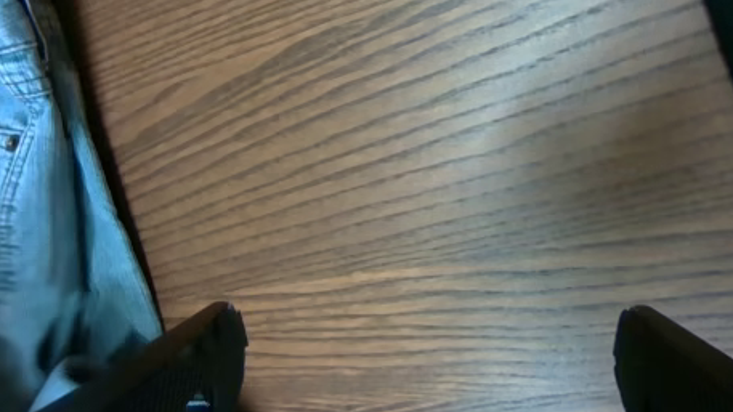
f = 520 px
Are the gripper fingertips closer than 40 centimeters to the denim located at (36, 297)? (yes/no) Yes.
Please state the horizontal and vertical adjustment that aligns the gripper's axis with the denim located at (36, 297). Left 22.9 centimeters, down 13.5 centimeters.
